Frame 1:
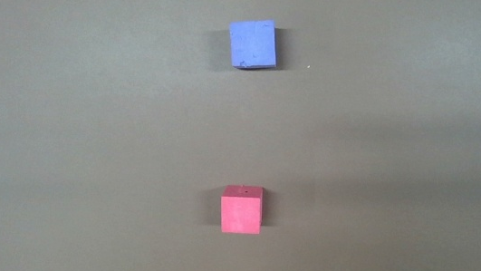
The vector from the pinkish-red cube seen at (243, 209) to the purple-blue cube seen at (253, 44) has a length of 24.1 cm.
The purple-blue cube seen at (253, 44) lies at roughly 48.2 cm from the camera.
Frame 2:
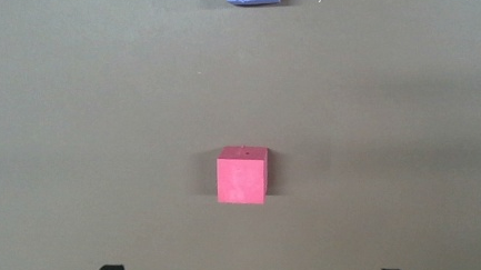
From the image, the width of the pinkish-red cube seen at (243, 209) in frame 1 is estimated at 6.5 cm.
